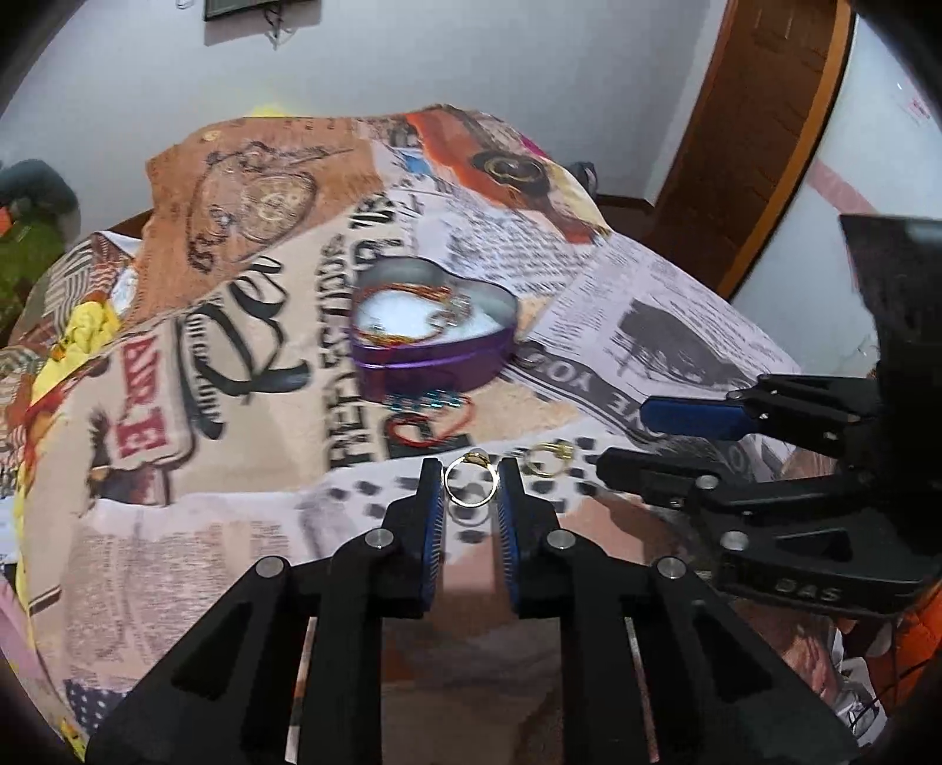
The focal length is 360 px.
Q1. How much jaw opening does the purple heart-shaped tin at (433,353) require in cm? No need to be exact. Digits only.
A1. 9

